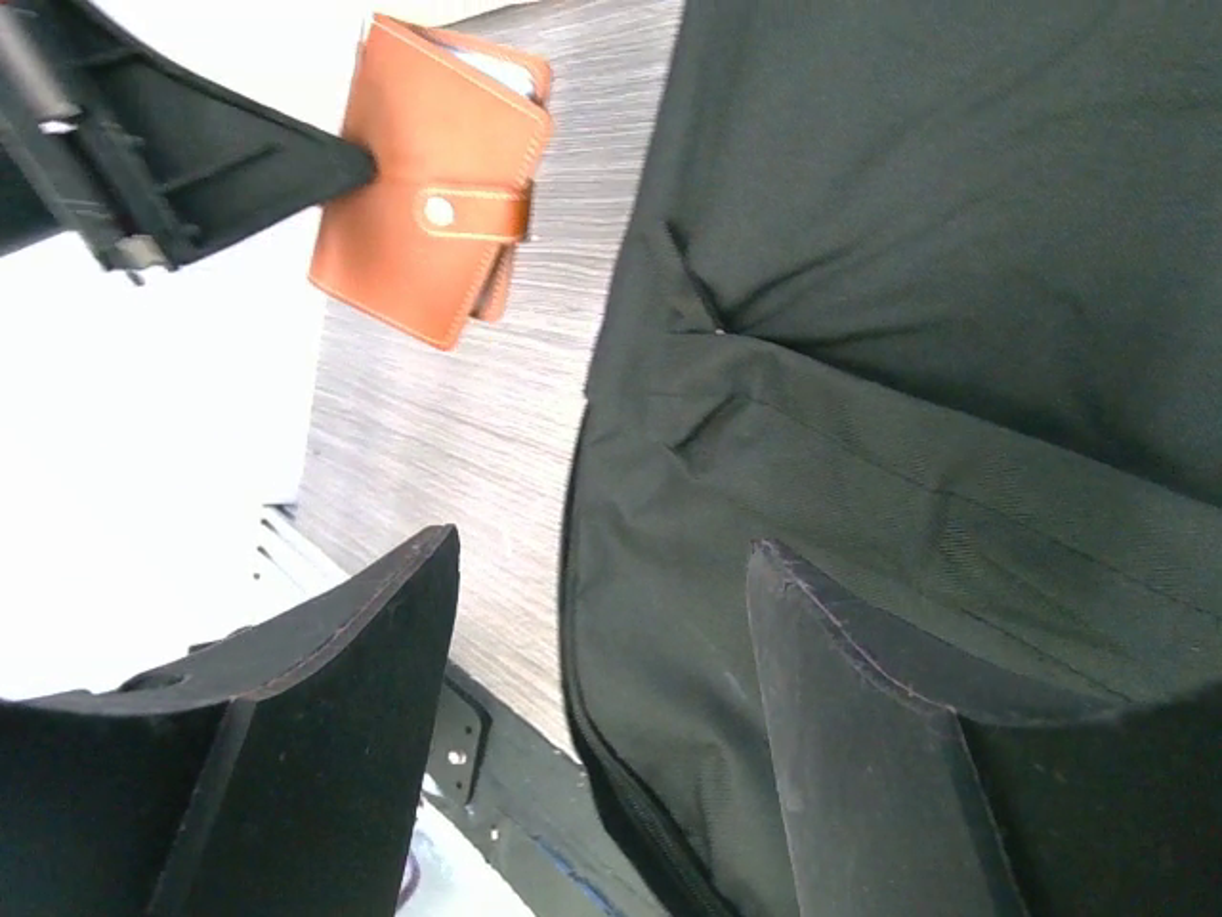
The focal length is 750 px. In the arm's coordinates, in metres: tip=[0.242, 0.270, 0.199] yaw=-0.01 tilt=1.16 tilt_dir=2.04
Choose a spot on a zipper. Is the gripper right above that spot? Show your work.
Zipper: pixel (652, 820)
Where the gripper would land: (842, 538)
Error right in the picture: about -0.105 m
Error up in the picture: about -0.118 m
Picture right, in the arm's axes = (cos(yaw), sin(yaw)) = (cos(-0.01), sin(-0.01)) = (1.000, -0.010)
Picture up, in the arm's axes = (-sin(yaw), cos(yaw)) = (0.010, 1.000)
Move = error right * picture right + error up * picture up = -0.105 * (1.000, -0.010) + (-0.118) * (0.010, 1.000) = (-0.106, -0.117) m
New position = tip + move = (0.242, 0.270) + (-0.106, -0.117) = (0.136, 0.153) m
Distance to move = sqrt((-0.106)^2 + (-0.117)^2) = 0.158 m
Lined up (within 0.02 m)? 0.158 >= 0.02, so no
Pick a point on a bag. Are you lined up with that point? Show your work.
Bag: pixel (909, 339)
Where the gripper would land: (842, 538)
Error right in the picture: about 0.017 m
Error up in the picture: about 0.056 m
Picture right, in the arm's axes = (cos(yaw), sin(yaw)) = (cos(-0.01), sin(-0.01)) = (1.000, -0.010)
Picture up, in the arm's axes = (-sin(yaw), cos(yaw)) = (0.010, 1.000)
Move = error right * picture right + error up * picture up = 0.017 * (1.000, -0.010) + 0.056 * (0.010, 1.000) = (0.018, 0.056) m
New position = tip + move = (0.242, 0.270) + (0.018, 0.056) = (0.260, 0.326) m
Distance to move = sqrt(0.018^2 + 0.056^2) = 0.059 m
Lined up (within 0.02 m)? 0.059 >= 0.02, so no
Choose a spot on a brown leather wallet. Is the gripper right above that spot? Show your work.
Brown leather wallet: pixel (447, 106)
Where the gripper would land: (842, 538)
Error right in the picture: about -0.127 m
Error up in the picture: about 0.158 m
Picture right, in the arm's axes = (cos(yaw), sin(yaw)) = (cos(-0.01), sin(-0.01)) = (1.000, -0.010)
Picture up, in the arm's axes = (-sin(yaw), cos(yaw)) = (0.010, 1.000)
Move = error right * picture right + error up * picture up = -0.127 * (1.000, -0.010) + 0.158 * (0.010, 1.000) = (-0.125, 0.159) m
New position = tip + move = (0.242, 0.270) + (-0.125, 0.159) = (0.117, 0.429) m
Distance to move = sqrt((-0.125)^2 + 0.159^2) = 0.202 m
Lined up (within 0.02 m)? 0.202 >= 0.02, so no
